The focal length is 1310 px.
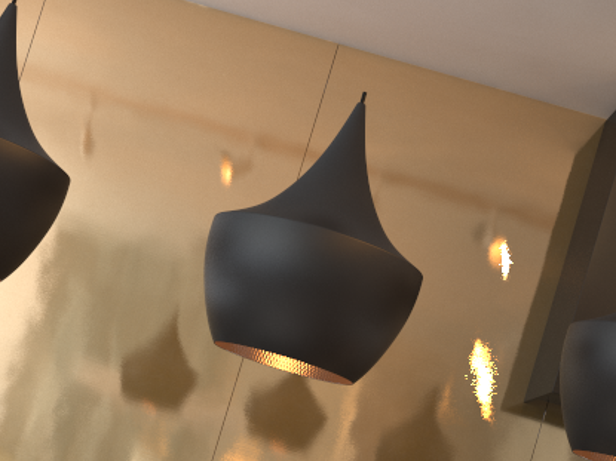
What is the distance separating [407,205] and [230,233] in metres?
2.46

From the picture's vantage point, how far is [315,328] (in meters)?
2.30

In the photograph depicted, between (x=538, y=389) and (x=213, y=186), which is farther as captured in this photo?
(x=213, y=186)

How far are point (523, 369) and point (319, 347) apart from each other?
248 cm

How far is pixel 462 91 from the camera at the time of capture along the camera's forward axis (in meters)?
4.85

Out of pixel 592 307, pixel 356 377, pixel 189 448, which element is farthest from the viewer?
pixel 189 448

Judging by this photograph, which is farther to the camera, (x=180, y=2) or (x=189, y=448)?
(x=180, y=2)

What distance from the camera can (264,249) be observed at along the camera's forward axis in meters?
2.31

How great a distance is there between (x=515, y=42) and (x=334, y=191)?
2133mm

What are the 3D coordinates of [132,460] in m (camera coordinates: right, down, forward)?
(-0.62, 0.81, 4.56)

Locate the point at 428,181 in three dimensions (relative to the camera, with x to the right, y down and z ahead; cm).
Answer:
(43, -17, 479)

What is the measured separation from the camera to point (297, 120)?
482 cm

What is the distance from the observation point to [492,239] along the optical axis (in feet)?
15.6

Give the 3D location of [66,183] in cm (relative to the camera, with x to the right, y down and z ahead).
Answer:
(-46, -9, 250)

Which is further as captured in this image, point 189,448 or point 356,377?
point 189,448

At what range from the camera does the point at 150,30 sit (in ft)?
16.0

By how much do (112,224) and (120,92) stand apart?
1.59 ft

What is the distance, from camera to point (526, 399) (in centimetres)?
460

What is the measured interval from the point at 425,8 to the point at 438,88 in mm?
556

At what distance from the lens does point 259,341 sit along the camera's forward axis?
7.62 feet

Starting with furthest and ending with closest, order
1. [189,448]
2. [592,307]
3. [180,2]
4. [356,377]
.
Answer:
[180,2] → [189,448] → [592,307] → [356,377]

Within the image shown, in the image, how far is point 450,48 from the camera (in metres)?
4.61

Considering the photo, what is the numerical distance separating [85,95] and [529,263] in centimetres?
170
